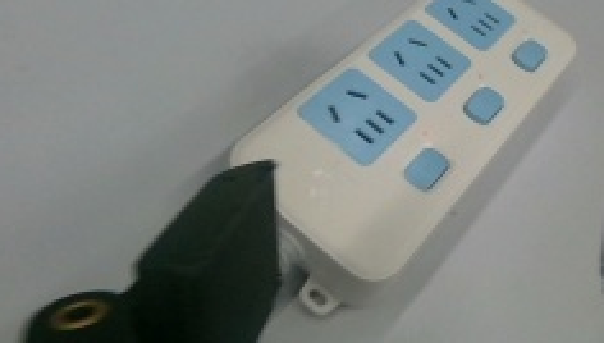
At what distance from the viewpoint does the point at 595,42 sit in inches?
11.38

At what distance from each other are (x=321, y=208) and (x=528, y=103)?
10.3 cm

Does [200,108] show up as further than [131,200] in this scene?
Yes

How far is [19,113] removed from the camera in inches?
9.01

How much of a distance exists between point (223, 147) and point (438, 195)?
89 millimetres

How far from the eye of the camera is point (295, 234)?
0.185 metres

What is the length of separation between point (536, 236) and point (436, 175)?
0.061m

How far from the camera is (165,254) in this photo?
74mm

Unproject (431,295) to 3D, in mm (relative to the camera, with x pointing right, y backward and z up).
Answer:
(49, -206, -47)

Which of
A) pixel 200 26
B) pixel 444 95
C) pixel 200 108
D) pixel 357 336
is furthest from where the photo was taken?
pixel 200 26

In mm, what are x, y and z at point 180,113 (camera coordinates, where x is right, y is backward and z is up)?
(-48, -236, 23)

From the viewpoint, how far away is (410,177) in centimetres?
19.6

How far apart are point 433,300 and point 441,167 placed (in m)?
0.050

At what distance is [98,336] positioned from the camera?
68 millimetres

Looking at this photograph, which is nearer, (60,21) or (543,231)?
(543,231)

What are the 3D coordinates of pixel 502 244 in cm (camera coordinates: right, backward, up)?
(8.3, -21.9, -3.0)

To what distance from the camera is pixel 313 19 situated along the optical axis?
272 mm

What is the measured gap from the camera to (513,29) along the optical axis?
244 mm

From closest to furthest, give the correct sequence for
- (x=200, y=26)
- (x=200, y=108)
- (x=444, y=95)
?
(x=444, y=95), (x=200, y=108), (x=200, y=26)

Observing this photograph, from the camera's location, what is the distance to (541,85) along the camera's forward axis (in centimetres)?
22.8

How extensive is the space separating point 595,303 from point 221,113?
0.172 m

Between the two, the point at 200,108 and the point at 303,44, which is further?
the point at 303,44

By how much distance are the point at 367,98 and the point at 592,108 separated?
13.2cm
